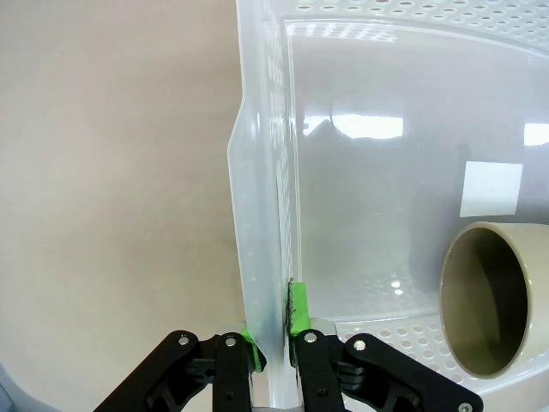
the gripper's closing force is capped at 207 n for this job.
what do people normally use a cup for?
holding drinks
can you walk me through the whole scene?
a black gripper with green tips is closed around the rim of a pale plastic basket. a beige cup lies on its side in the basket, over on the right. the surface to the left of the basket is plain and light coloured.
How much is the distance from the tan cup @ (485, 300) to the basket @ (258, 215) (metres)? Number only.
0.163
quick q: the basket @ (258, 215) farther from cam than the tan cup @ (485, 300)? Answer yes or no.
no
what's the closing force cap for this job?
the closing force is capped at 207 n.
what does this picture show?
it shows a gripper at the edge of a whitish plastic basket with a tan cup inside.
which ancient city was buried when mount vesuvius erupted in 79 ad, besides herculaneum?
pompeii was buried in that eruption.
